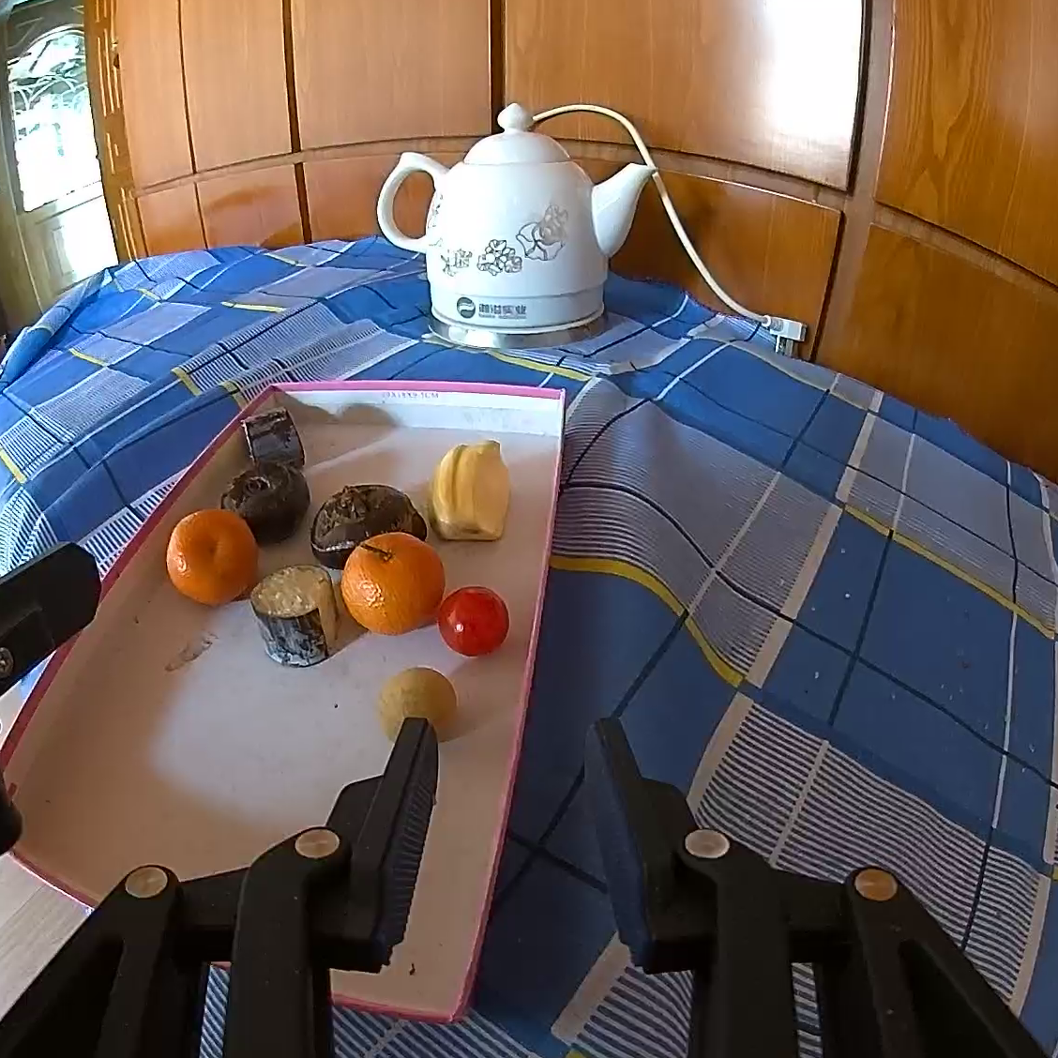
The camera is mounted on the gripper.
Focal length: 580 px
Prompt: A gripper starting at the camera moves straight at a fixed speed. Which of the kettle or the red fruit at pixel <474, 620> takes less time to reach?
Response: the red fruit

Prompt: Of the kettle and the red fruit at pixel <474, 620>, is the kettle the one that isn't nearer the camera?
Response: yes

Prompt: Does moving the cloth at pixel <852, 582> to the image centre require decreasing its x-coordinate?
Response: yes

Prompt: Ranking the objects by how close they appear to the image's bottom edge, closest first, does the red fruit at pixel <474, 620> rank above the kettle?
Response: yes

